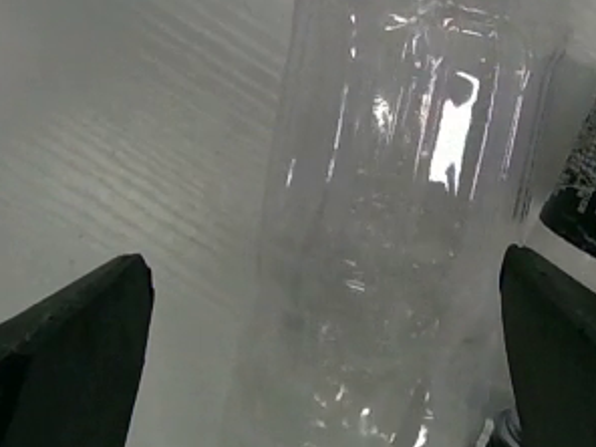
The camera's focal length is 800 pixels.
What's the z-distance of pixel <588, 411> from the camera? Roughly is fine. 4 inches
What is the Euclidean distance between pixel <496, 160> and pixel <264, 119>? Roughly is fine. 3 inches
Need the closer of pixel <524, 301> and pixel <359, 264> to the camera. Pixel <524, 301>
